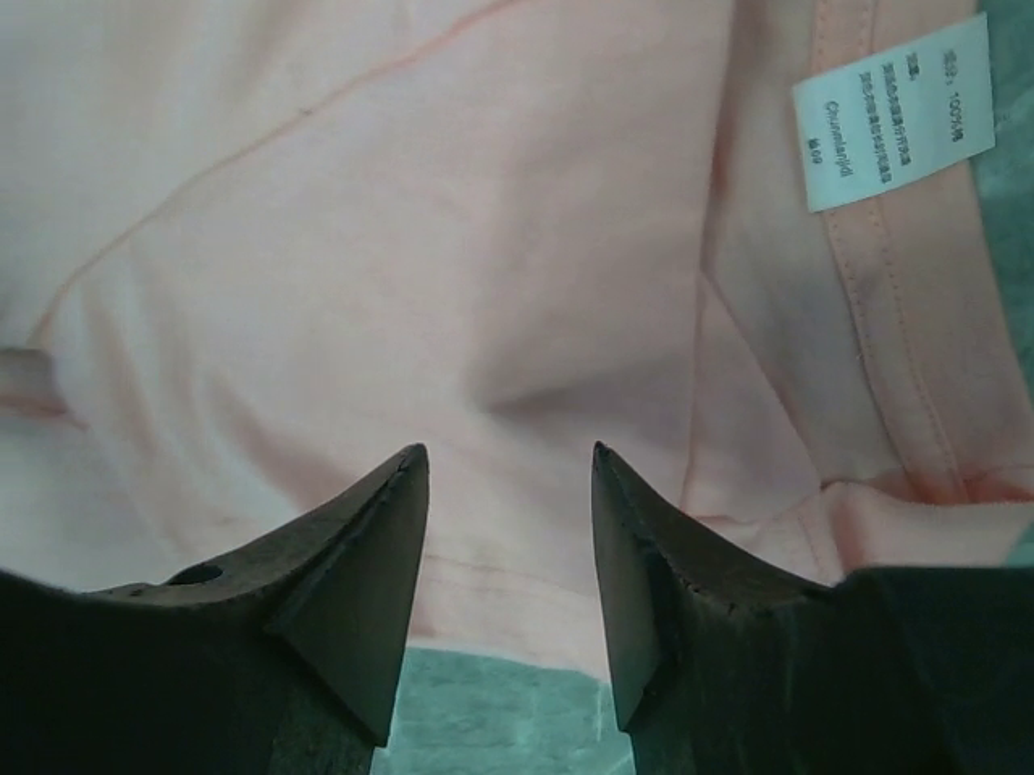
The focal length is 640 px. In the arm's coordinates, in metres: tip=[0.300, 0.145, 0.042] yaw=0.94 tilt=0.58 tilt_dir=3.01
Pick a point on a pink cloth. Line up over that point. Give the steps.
Pink cloth: pixel (325, 234)
Going straight down, the gripper lands at: (542, 415)
Offset right in the picture ≈ -0.061 m
Offset up in the picture ≈ 0.047 m
Picture right, in the arm's axes = (cos(yaw), sin(yaw)) = (cos(0.94), sin(0.94)) = (0.590, 0.808)
Picture up, in the arm's axes = (-sin(yaw), cos(yaw)) = (-0.808, 0.590)
Move = offset right × picture right + offset up × picture up = -0.061 × (0.590, 0.808) + 0.047 × (-0.808, 0.590) = (-0.074, -0.022) m
Target = tip + move = (0.300, 0.145) + (-0.074, -0.022) = (0.226, 0.123) m
Distance to move = √((-0.074)² + (-0.022)²) = 0.077 m
Lined up to begin with (within 0.02 m)? 0.077 ≥ 0.02, so no
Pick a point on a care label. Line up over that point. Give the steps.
Care label: pixel (889, 120)
Going straight down, the gripper lands at: (542, 415)
Offset right in the picture ≈ 0.072 m
Offset up in the picture ≈ 0.075 m
Picture right, in the arm's axes = (cos(yaw), sin(yaw)) = (cos(0.94), sin(0.94)) = (0.590, 0.808)
Picture up, in the arm's axes = (-sin(yaw), cos(yaw)) = (-0.808, 0.590)
Move = offset right × picture right + offset up × picture up = 0.072 × (0.590, 0.808) + 0.075 × (-0.808, 0.590) = (-0.018, 0.102) m
Target = tip + move = (0.300, 0.145) + (-0.018, 0.102) = (0.282, 0.247) m
Distance to move = √((-0.018)² + 0.102²) = 0.104 m
Lined up to begin with (within 0.02 m)? 0.104 ≥ 0.02, so no
